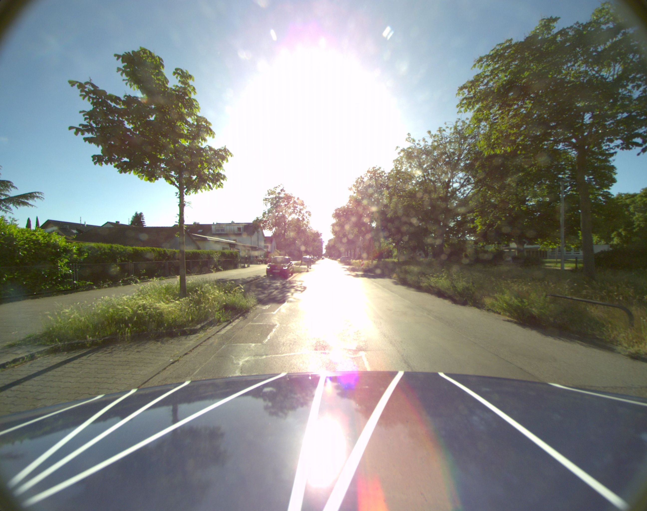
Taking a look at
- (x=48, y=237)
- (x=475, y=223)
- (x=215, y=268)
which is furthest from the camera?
(x=475, y=223)

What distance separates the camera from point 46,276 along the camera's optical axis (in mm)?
7762

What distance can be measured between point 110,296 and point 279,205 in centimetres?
1460

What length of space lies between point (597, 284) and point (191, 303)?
38.1ft

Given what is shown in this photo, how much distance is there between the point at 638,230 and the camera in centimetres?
2163

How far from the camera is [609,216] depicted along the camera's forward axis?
1799 centimetres

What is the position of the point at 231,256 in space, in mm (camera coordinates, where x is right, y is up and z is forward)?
(-9591, 157, 23229)

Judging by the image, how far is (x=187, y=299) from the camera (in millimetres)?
6071

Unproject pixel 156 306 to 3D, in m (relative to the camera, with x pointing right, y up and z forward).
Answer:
(-4.16, -1.19, 5.62)

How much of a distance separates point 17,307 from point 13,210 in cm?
4309

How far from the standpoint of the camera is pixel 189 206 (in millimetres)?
6268

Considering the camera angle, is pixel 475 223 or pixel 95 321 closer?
pixel 95 321

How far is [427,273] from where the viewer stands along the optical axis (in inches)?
474

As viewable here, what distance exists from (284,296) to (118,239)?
2096 centimetres

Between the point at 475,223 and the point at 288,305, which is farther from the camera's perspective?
the point at 475,223

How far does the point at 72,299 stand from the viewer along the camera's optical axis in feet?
26.0

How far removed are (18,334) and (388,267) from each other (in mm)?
19990

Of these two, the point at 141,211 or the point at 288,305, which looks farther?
the point at 141,211

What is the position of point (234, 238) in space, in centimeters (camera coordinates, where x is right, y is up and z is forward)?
(-2110, 463, 5324)

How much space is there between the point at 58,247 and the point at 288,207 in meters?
16.5

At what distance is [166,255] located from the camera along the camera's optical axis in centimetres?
1371

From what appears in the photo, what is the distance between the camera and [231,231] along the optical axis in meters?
53.5

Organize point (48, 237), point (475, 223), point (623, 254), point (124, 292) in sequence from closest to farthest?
point (48, 237), point (124, 292), point (623, 254), point (475, 223)
